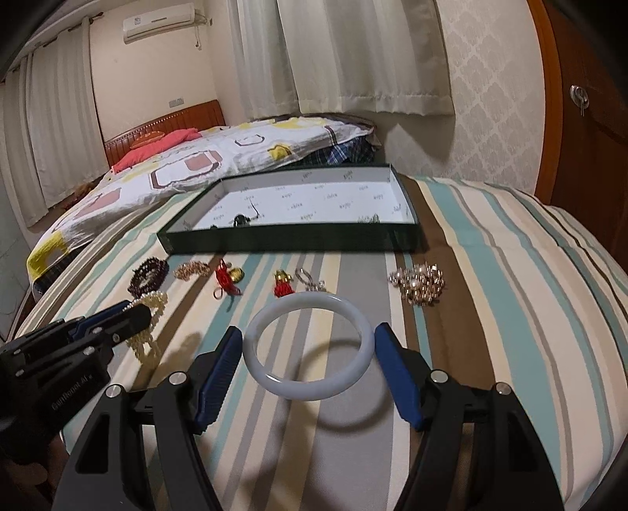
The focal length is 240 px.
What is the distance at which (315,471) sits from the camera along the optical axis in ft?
0.321

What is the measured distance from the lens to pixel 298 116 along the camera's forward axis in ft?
4.016

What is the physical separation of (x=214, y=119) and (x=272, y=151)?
2.139m

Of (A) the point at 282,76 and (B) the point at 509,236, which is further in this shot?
(A) the point at 282,76

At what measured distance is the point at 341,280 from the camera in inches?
8.58

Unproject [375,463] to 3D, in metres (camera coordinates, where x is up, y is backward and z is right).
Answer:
(-0.107, -0.096, 0.038)

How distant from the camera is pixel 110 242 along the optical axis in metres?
0.400

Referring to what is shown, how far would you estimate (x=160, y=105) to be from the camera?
180.3 cm

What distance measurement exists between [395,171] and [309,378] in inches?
12.93

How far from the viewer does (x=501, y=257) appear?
0.676 ft

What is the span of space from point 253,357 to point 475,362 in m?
0.148

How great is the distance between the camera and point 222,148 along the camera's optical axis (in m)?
0.789

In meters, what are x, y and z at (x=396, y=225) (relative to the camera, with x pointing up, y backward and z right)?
(0.043, -0.220, 0.087)

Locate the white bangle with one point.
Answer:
(308, 348)

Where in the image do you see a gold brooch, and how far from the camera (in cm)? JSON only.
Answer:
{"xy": [418, 283], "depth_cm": 18.5}

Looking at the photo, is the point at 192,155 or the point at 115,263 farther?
the point at 192,155

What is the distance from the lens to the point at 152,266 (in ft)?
0.894

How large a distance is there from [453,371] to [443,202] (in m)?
0.274

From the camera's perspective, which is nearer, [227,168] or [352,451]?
[352,451]
